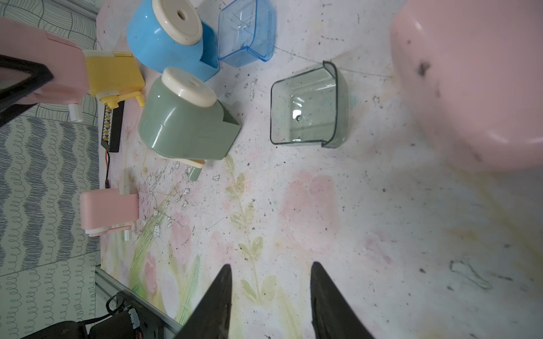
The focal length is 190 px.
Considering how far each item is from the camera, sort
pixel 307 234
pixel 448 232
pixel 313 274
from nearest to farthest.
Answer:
pixel 313 274 → pixel 448 232 → pixel 307 234

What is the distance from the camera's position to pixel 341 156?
0.507 feet

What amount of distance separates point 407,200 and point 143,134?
0.719ft

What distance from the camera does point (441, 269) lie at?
118 mm

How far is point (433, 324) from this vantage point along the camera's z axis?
12.0 centimetres

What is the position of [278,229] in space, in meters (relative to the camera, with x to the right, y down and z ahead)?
(0.009, 0.059, 0.189)

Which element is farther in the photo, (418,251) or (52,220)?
(52,220)

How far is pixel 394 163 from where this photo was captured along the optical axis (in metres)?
0.133

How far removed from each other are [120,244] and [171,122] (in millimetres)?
434

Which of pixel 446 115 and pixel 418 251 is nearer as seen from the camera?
pixel 446 115

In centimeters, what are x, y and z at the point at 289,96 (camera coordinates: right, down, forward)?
(1.9, -6.2, 18.1)

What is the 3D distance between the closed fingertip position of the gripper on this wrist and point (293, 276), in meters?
0.098

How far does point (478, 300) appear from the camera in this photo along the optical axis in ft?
0.357

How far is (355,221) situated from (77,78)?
1.169 ft

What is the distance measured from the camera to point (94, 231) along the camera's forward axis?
0.333m

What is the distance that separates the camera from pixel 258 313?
0.202 metres

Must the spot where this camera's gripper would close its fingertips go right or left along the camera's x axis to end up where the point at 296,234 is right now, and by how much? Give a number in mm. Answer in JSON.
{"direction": "right", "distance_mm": 25}

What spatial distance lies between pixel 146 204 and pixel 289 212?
1.025 feet

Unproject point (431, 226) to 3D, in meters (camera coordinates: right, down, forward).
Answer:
(0.104, 0.036, 0.121)

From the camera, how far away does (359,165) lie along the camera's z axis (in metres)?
0.147

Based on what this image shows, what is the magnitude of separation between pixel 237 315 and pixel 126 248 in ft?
1.135

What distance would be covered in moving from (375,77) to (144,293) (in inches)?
19.19

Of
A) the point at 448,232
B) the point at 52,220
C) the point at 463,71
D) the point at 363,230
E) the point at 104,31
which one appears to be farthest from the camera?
the point at 104,31

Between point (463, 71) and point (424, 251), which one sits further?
point (424, 251)

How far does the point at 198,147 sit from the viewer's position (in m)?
0.193

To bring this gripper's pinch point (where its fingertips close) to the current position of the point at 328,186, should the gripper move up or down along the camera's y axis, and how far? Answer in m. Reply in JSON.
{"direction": "up", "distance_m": 0.035}

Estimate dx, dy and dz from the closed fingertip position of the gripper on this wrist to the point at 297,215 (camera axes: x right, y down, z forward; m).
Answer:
(0.026, -0.007, 0.082)
